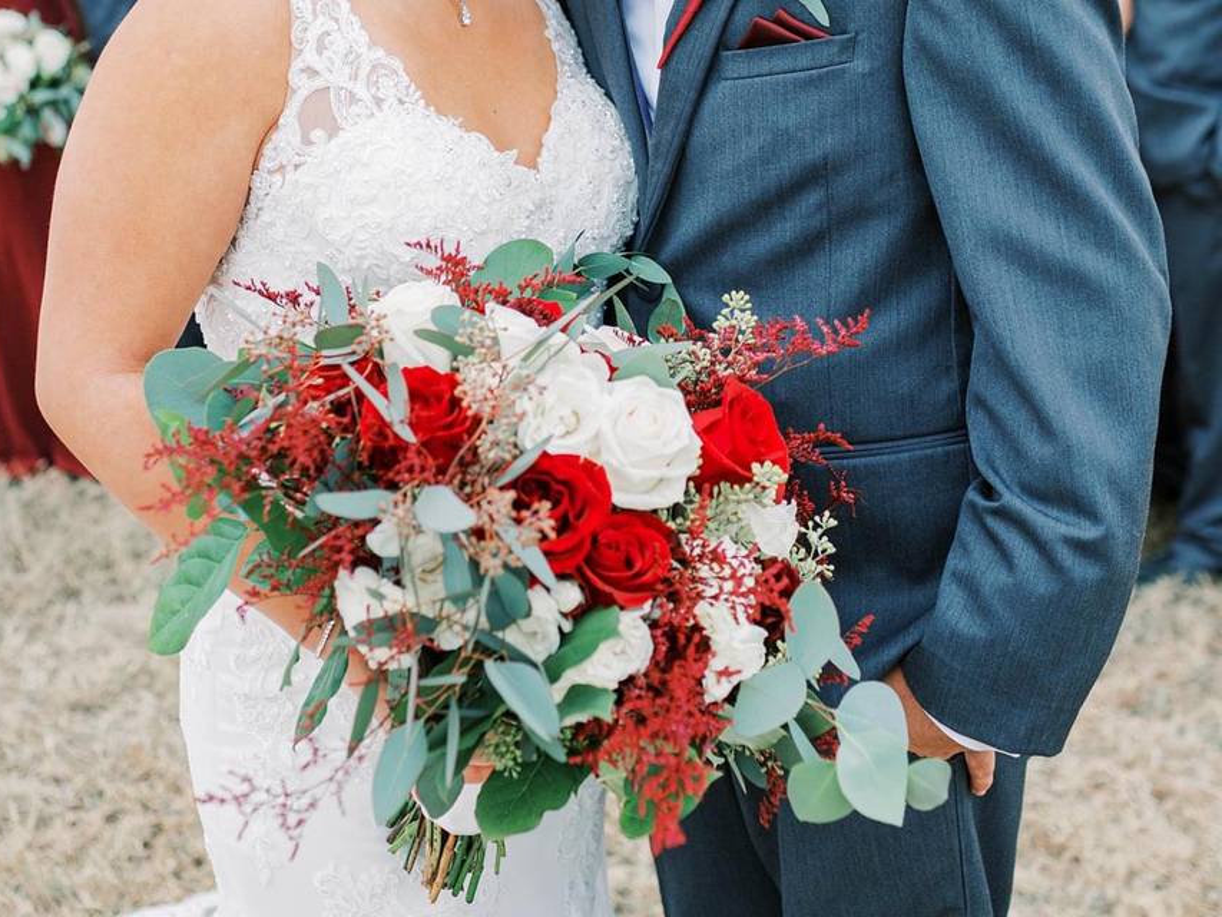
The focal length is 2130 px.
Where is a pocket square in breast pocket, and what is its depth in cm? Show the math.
Location: (778, 32)
Edge pixels: (741, 39), (830, 33)
Span in pixels = √((830 - 741)² + (39 - 33)²) = 89 px
True span ≈ 6.8 cm
Depth = focal length · true span / span in pixels = 2130 · 6.8 / 89 = 162.7 cm
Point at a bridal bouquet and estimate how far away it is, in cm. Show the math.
Location: (536, 545)
Edge pixels: (164, 356), (949, 774)
Span in pixels = √((949 - 164)² + (774 - 356)²) = 889 px
True span ≈ 57.0 cm
Depth = focal length · true span / span in pixels = 2130 · 57.0 / 889 = 136.6 cm
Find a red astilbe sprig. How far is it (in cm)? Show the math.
Location: (665, 715)
Edge pixels: (653, 850), (702, 515)
Span in pixels = √((702 - 653)² + (850 - 515)²) = 339 px
True span ≈ 21.5 cm
Depth = focal length · true span / span in pixels = 2130 · 21.5 / 339 = 135.1 cm
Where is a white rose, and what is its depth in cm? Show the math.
Location: (648, 444)
Edge pixels: (641, 376), (653, 509)
Span in pixels = √((653 - 641)² + (509 - 376)²) = 134 px
True span ≈ 8.6 cm
Depth = focal length · true span / span in pixels = 2130 · 8.6 / 134 = 136.7 cm
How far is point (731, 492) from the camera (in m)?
1.433
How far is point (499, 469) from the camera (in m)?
1.332
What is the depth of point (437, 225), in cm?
169.9
